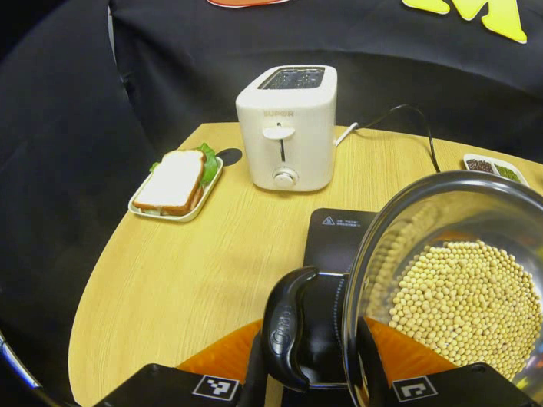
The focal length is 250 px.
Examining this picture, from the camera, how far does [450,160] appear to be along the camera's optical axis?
1.214 feet

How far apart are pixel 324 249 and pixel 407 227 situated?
8.6 centimetres

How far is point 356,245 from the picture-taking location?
0.736 ft

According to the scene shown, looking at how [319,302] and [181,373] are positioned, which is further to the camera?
[319,302]

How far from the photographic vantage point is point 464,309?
0.143m

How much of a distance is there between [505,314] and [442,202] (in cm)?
14.3

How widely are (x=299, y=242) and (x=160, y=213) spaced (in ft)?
0.657

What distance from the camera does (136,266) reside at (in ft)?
0.933

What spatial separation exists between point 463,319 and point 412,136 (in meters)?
0.433

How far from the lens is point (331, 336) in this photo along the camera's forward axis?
0.159m

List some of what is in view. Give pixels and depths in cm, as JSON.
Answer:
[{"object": "induction cooktop", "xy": [334, 236], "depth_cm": 23.6}, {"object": "pot", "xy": [471, 282], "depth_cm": 15.7}, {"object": "toaster", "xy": [289, 127], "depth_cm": 26.3}, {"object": "sandwich plate", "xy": [189, 216], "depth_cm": 31.7}, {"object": "table", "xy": [172, 282], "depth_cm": 26.4}]

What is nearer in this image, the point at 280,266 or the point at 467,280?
the point at 467,280

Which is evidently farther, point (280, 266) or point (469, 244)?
point (280, 266)

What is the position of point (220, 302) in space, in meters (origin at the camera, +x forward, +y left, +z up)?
(0.241, 0.059, -0.117)

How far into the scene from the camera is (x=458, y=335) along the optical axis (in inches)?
5.03

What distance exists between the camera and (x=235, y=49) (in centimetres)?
43.8

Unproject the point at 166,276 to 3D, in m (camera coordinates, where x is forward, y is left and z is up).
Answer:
(0.271, 0.133, -0.096)

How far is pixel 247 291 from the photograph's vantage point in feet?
0.809
